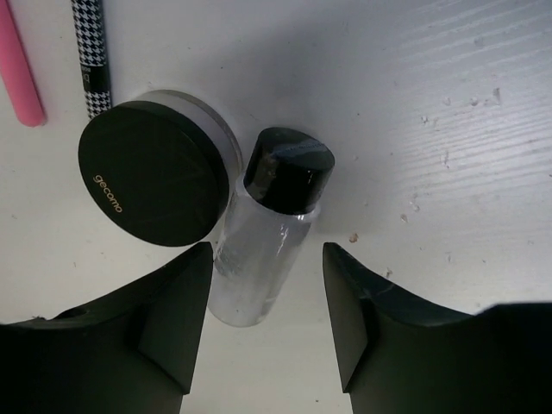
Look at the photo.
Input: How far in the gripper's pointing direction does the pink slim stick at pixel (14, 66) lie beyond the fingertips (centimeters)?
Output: 5.7 cm
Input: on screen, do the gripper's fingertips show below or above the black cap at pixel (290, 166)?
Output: Below
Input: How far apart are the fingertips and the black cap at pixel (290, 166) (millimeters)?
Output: 50 mm
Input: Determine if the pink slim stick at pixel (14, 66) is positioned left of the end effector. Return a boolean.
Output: True
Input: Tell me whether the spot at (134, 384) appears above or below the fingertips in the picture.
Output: Below
